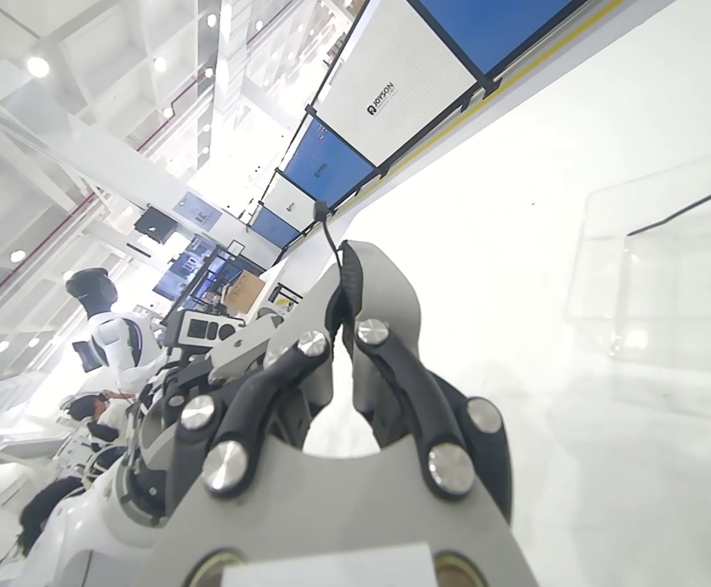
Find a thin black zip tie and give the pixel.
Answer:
[324, 225]

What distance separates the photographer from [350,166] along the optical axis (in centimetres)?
323.0

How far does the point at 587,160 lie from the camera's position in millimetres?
252

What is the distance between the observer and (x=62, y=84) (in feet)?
11.198

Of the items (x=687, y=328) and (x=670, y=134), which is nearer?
(x=687, y=328)

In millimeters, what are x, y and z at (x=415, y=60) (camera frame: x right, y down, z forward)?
(464, -1740, 2031)

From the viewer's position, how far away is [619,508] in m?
0.138

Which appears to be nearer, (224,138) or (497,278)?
(497,278)

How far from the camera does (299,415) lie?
0.279 ft

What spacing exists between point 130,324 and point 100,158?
3.624m

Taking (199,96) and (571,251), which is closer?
(571,251)

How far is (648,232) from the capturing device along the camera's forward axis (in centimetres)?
18.6

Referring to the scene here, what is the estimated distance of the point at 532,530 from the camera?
0.159 m

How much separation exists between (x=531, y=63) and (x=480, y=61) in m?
0.345

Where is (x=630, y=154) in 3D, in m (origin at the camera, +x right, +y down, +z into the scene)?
(0.215, -0.109, 0.222)

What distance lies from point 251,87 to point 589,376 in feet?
21.374

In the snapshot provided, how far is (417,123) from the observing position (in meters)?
2.489

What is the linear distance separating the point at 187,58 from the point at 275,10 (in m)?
1.794
